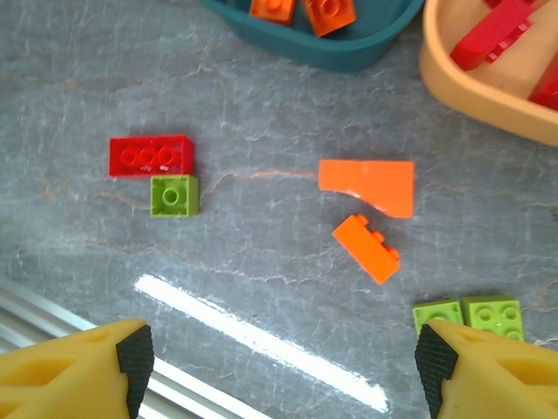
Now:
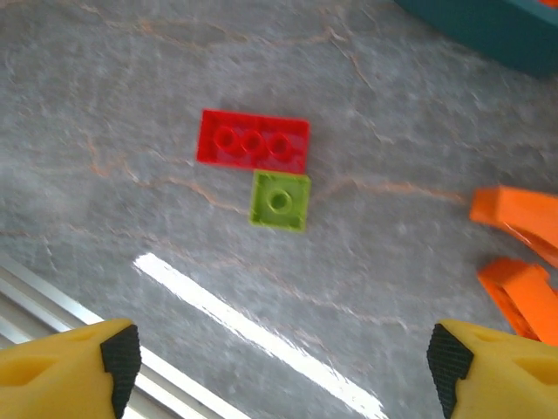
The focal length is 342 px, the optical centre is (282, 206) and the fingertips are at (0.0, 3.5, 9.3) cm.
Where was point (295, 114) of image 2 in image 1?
[182, 131]
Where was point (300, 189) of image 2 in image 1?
[184, 185]
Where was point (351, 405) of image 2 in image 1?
[255, 349]
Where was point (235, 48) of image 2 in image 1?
[136, 90]
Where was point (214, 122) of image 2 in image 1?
[120, 146]
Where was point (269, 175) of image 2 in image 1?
[161, 179]
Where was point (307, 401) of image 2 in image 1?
[221, 351]
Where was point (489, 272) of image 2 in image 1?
[337, 227]
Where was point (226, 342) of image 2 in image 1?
[155, 312]
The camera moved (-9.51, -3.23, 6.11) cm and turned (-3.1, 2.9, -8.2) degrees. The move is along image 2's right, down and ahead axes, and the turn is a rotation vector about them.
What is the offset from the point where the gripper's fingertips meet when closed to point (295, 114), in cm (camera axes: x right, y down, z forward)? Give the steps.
In image 1: (182, 131)
Lens distortion: small
With the camera's turn undone = (182, 131) rotated by (3.1, -2.9, 8.2) degrees = (175, 95)
Shift in x = 175 - 295 = -120 px
Pixels from centre = 175 - 282 = -107 px
Depth = (focal length · move right - pixels from centre · move ahead) / shift = (342 · (-9.51) - (-107) · 6.11) / (-120) = (-3252.42 - (-653.77)) / (-120) = -2598.65 / (-120) = 21.7 cm
Right of the camera = (x - centre x) · depth / focal length = (295 - 282) · 21.7 / 342 = 0.8 cm
Down from the camera = (y - centre y) · depth / focal length = (114 - 206) · 21.7 / 342 = -5.8 cm
From the fingertips = (right, down, depth) - fingertips = (0.8, -5.8, 21.7) - (0.0, 3.5, 9.3) = (0.8, -9.3, 12.4) cm
Between the fingers? no
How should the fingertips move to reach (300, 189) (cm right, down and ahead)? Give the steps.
In image 1: (184, 185)
Lens distortion: small
With the camera's turn undone = (184, 185) rotated by (3.1, -2.9, 8.2) degrees = (170, 151)
Shift in x = 170 - 300 = -130 px
Pixels from centre = 170 - 282 = -112 px
Depth = (focal length · move right - pixels from centre · move ahead) / shift = (342 · (-9.51) - (-112) · 6.11) / (-130) = (-3252.42 - (-684.32)) / (-130) = -2568.1 / (-130) = 19.8 cm
Right of the camera = (x - centre x) · depth / focal length = (300 - 282) · 19.8 / 342 = 1.0 cm
Down from the camera = (y - centre y) · depth / focal length = (189 - 206) · 19.8 / 342 = -1.0 cm
From the fingertips = (right, down, depth) - fingertips = (1.0, -1.0, 19.8) - (0.0, 3.5, 9.3) = (1.0, -4.5, 10.5) cm
Between the fingers? no
